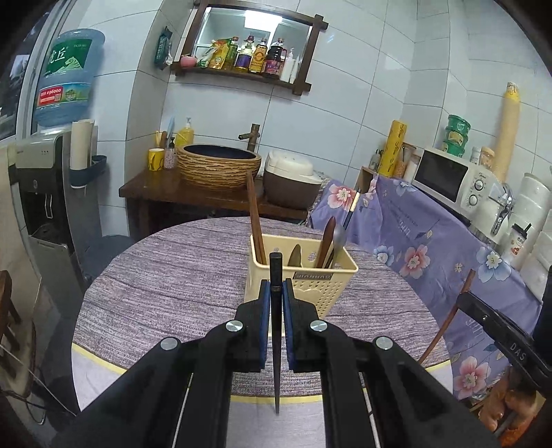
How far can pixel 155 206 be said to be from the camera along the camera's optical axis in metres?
0.818

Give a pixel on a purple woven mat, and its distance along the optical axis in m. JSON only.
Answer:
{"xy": [166, 283], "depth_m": 0.354}

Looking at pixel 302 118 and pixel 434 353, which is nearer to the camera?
pixel 434 353

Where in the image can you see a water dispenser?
(45, 179)

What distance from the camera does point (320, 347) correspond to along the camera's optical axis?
6.6 centimetres

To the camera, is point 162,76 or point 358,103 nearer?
point 162,76

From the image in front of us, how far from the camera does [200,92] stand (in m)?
0.910

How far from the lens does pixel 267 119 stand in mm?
1056

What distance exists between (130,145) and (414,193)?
130.5 cm

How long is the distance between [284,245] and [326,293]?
9.1 centimetres

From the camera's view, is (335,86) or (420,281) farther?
(335,86)

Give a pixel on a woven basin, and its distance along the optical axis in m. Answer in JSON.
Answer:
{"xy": [219, 165], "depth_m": 0.733}

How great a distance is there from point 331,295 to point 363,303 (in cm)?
19.7

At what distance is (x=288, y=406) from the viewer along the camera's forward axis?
0.696ft

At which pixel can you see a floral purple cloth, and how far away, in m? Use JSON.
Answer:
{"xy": [431, 241], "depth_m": 0.704}

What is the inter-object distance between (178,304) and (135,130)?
795mm

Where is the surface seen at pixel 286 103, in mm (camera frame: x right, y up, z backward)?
(56, 712, -1026)

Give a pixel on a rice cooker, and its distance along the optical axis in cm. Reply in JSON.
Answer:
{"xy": [290, 179], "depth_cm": 74.6}

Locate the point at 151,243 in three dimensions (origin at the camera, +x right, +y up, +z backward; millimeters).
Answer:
(-292, -28, -435)

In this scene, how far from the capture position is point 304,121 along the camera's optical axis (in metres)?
1.093

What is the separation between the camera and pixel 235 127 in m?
1.049

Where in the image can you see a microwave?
(455, 179)

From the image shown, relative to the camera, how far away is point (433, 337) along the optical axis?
34.6 cm
